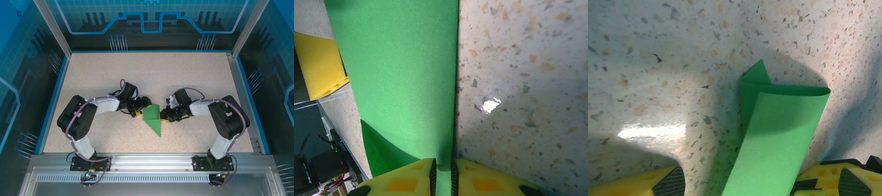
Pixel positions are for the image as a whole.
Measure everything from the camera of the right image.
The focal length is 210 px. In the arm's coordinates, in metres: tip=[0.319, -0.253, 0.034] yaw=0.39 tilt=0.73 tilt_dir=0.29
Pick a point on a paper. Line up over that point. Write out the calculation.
Paper: pixel (774, 149)
Where the gripper would land: (740, 157)
Offset right in the picture ≈ 0.020 m
Offset up in the picture ≈ -0.005 m, after correcting for the viewing angle (in raw pixels, the point is above the landing spot)
Picture right, in the arm's axes = (cos(yaw), sin(yaw)) = (cos(0.39), sin(0.39)) = (0.925, 0.380)
Picture up, in the arm's axes = (-sin(yaw), cos(yaw)) = (-0.380, 0.925)
Move = offset right * picture right + offset up * picture up = 0.020 * (0.925, 0.380) + (-0.005) * (-0.380, 0.925) = (0.020, 0.003) m
Goal = tip + move = (0.319, -0.253) + (0.020, 0.003) = (0.339, -0.250) m
Length of the move = sqrt(0.020^2 + 0.003^2) = 0.02022 m
Lined up already (within 0.02 m)? 0.02022 >= 0.02, so no
